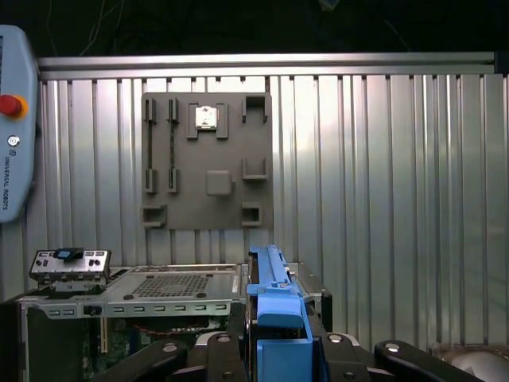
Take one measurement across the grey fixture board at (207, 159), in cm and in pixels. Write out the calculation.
Physical size ≈ 21.3 cm
Opposite edges: (207, 94), (207, 228)
Size in pixels = 228 - 94 = 134 px
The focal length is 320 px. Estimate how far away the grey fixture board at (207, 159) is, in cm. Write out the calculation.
Distance = focal length · physical size / size in pixels = 320 · 21.3 / 134 = 50.9 cm
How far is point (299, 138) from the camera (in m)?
0.51
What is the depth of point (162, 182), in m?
0.50
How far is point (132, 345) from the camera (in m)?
0.49
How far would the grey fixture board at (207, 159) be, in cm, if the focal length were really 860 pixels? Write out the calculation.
Distance = focal length · physical size / size in pixels = 860 · 21.3 / 134 = 136.7 cm
